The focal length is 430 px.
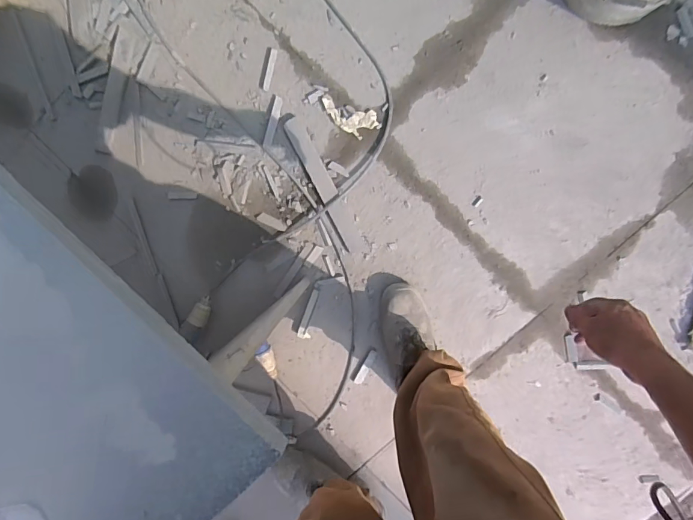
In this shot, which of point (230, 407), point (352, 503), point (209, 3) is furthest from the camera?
point (209, 3)

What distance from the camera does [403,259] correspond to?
41.14 inches

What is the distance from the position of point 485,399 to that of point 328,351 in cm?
41.3

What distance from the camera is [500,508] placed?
490 mm

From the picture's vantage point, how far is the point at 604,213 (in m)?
0.99

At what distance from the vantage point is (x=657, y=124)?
3.168ft

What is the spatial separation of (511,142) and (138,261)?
92.5 centimetres

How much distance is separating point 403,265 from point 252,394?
1.639 feet

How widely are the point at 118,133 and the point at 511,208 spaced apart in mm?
942

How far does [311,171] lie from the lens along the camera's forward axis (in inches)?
39.98

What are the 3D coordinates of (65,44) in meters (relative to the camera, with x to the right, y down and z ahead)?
(-0.644, -0.494, 0.987)

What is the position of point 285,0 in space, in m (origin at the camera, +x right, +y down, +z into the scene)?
(-0.137, -0.582, 0.964)

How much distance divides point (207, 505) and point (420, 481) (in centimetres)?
52.4

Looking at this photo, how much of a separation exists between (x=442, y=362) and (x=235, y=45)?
2.780ft

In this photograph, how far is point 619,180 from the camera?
987 mm

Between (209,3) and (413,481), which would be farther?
(209,3)

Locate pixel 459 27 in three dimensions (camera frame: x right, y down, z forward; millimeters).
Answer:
(254, -520, 961)

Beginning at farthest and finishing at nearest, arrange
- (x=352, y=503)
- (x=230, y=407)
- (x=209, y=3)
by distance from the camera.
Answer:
(x=209, y=3)
(x=352, y=503)
(x=230, y=407)

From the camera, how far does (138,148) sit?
3.368 ft

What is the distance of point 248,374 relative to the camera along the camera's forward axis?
1.07m

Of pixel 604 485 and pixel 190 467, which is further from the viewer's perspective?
pixel 604 485

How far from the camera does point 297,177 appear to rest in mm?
1025
